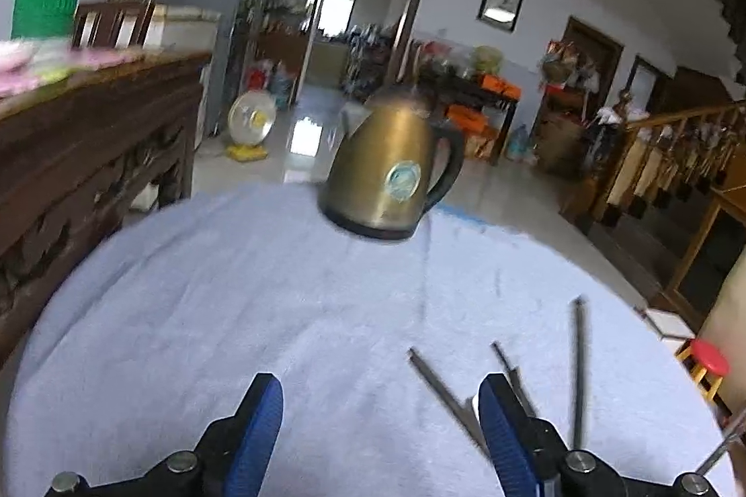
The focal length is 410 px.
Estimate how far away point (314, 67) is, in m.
4.42
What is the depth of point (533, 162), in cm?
469.1
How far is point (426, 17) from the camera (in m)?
3.93
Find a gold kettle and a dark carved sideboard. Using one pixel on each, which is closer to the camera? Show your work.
Gold kettle: at (376, 192), depth ≈ 57.5 cm
Dark carved sideboard: at (43, 177), depth ≈ 29.0 cm
Comparison: 29.0 < 57.5
Closer: dark carved sideboard
